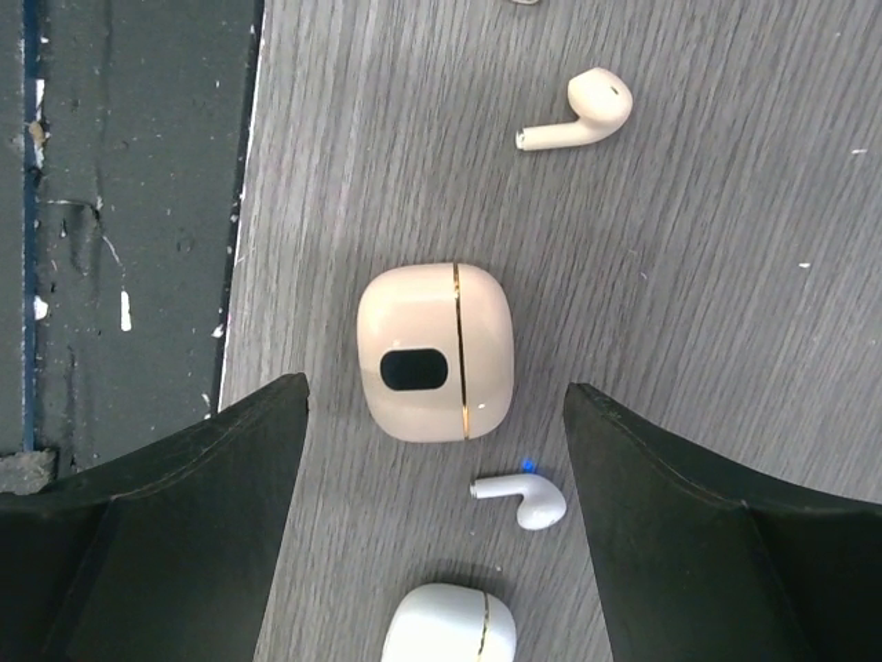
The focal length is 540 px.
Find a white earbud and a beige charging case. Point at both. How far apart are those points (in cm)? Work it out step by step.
White earbud: at (543, 505), depth: about 17.8 cm
Beige charging case: at (434, 352), depth: about 14.8 cm
Difference in the image plane: about 6.3 cm
Depth difference = 17.8 - 14.8 = 3.0 cm
Total distance = sqrt(difference in the image plane^2 + depth difference^2) = sqrt(6.3^2 + 3.0^2) = 7.0 cm
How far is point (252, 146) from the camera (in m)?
0.156
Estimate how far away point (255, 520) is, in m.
0.110
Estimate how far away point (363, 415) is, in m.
0.180
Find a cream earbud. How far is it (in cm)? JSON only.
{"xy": [579, 112], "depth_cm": 14.6}
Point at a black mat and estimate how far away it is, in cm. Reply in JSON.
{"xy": [126, 207], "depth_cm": 16.0}
